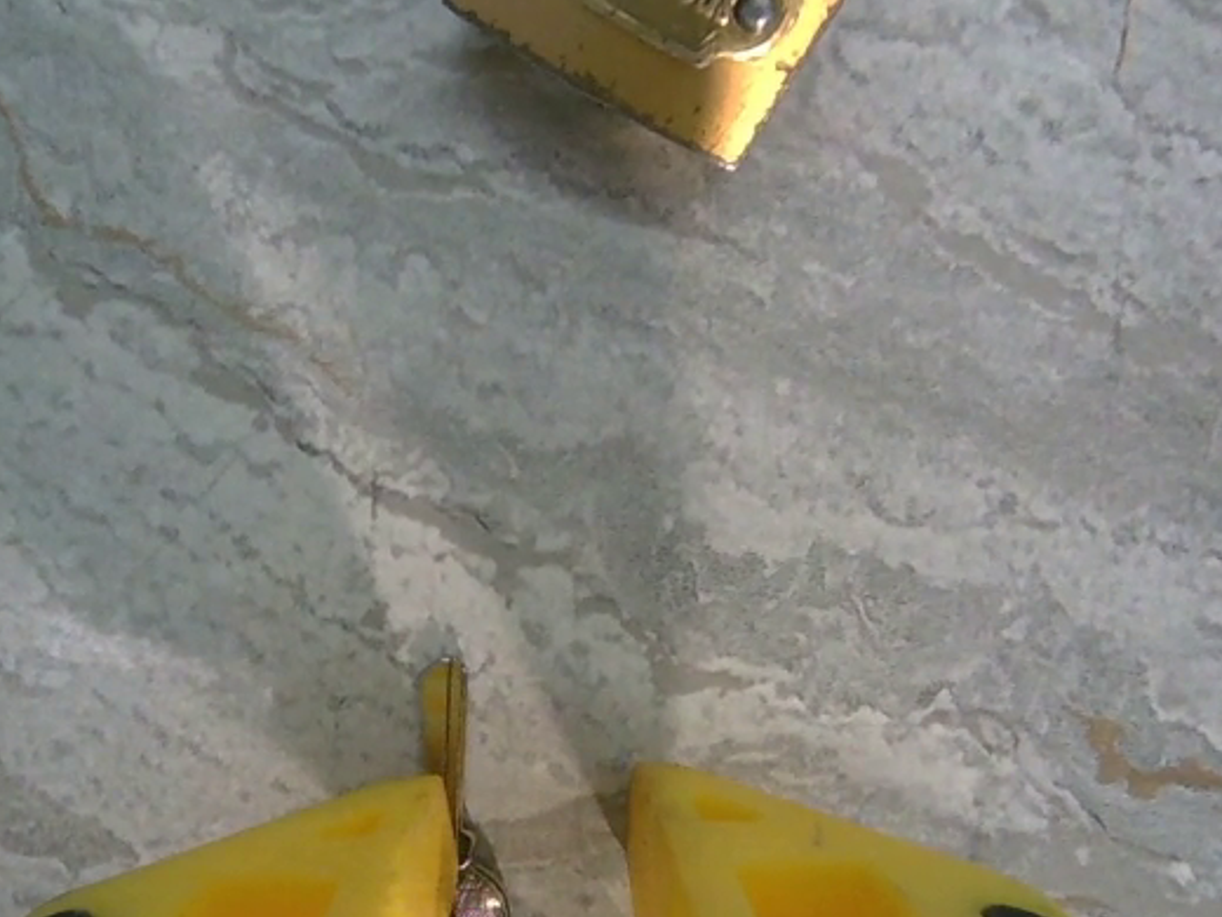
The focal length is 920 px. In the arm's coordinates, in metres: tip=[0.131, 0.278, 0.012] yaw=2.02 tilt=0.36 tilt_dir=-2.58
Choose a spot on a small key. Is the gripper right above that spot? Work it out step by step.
Small key: pixel (445, 718)
Where the gripper would land: (540, 813)
Gap right in the picture ≈ -0.010 m
Gap up in the picture ≈ 0.010 m
Picture right, in the arm's axes = (cos(yaw), sin(yaw)) = (cos(2.02), sin(2.02)) = (-0.434, 0.901)
Picture up, in the arm's axes = (-sin(yaw), cos(yaw)) = (-0.901, -0.434)
Move = gap right * picture right + gap up * picture up = -0.010 * (-0.434, 0.901) + 0.010 * (-0.901, -0.434) = (-0.005, -0.013) m
New position = tip + move = (0.131, 0.278) + (-0.005, -0.013) = (0.126, 0.265) m
Distance to move = sqrt((-0.005)^2 + (-0.013)^2) = 0.014 m
Lined up (within 0.02 m)? 0.014 < 0.02, so yes
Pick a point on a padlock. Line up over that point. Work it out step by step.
Padlock: pixel (656, 1)
Where the gripper would land: (540, 813)
Gap right in the picture ≈ 0.011 m
Gap up in the picture ≈ 0.074 m
Picture right, in the arm's axes = (cos(yaw), sin(yaw)) = (cos(2.02), sin(2.02)) = (-0.434, 0.901)
Picture up, in the arm's axes = (-sin(yaw), cos(yaw)) = (-0.901, -0.434)
Move = gap right * picture right + gap up * picture up = 0.011 * (-0.434, 0.901) + 0.074 * (-0.901, -0.434) = (-0.071, -0.022) m
New position = tip + move = (0.131, 0.278) + (-0.071, -0.022) = (0.060, 0.256) m
Distance to move = sqrt((-0.071)^2 + (-0.022)^2) = 0.074 m
Lined up before the move (within 0.02 m)? 0.074 >= 0.02, so no
